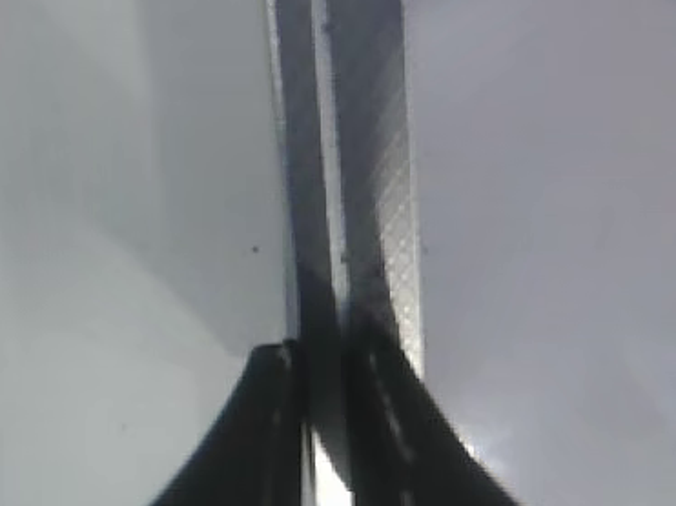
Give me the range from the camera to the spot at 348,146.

The camera is 12.7 cm from the spot at 348,146.

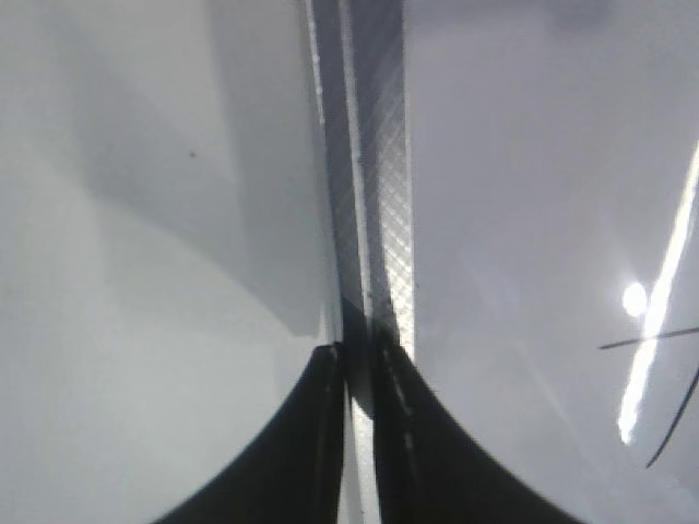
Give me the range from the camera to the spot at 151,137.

The camera is 11.9 cm from the spot at 151,137.

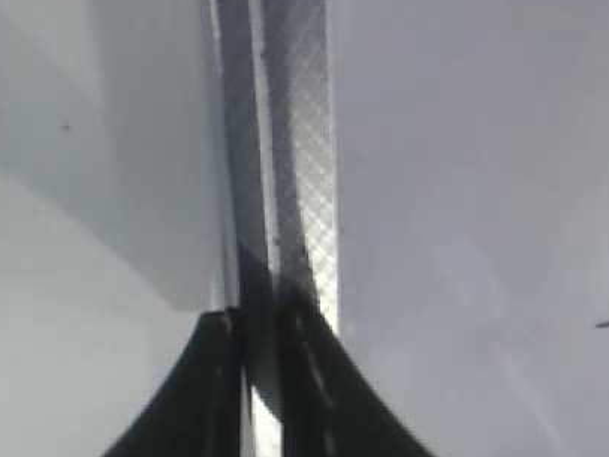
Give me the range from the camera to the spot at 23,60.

The camera is 11.7 cm from the spot at 23,60.

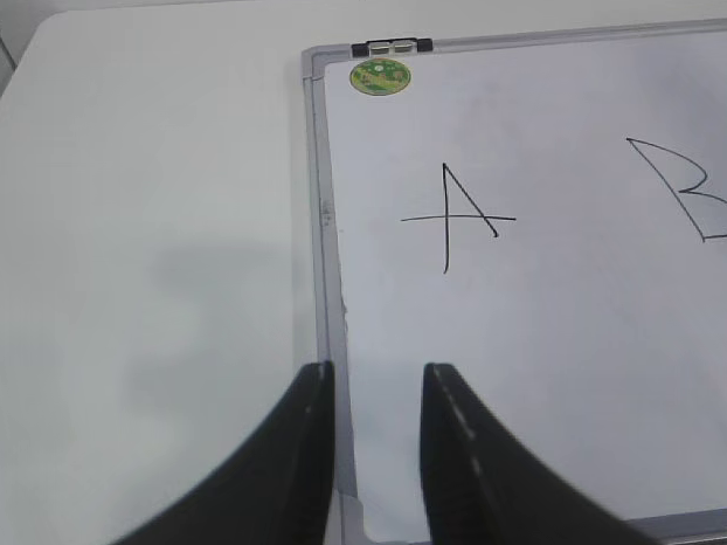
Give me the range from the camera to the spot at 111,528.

The camera is 30.6 cm from the spot at 111,528.

